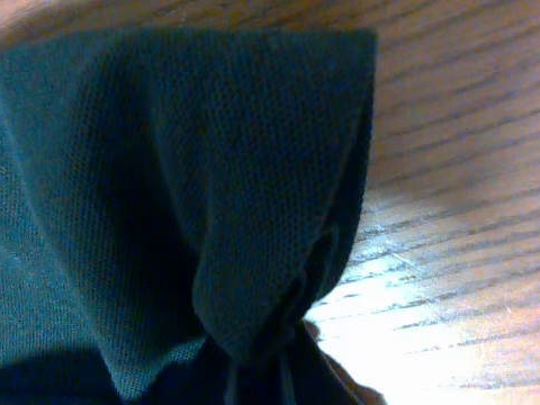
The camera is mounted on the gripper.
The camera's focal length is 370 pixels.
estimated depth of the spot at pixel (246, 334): 72 mm
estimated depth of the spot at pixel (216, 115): 65 mm
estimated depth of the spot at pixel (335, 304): 93 mm
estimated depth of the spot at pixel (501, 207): 80 mm
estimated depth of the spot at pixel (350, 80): 63 mm
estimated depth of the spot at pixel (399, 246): 85 mm
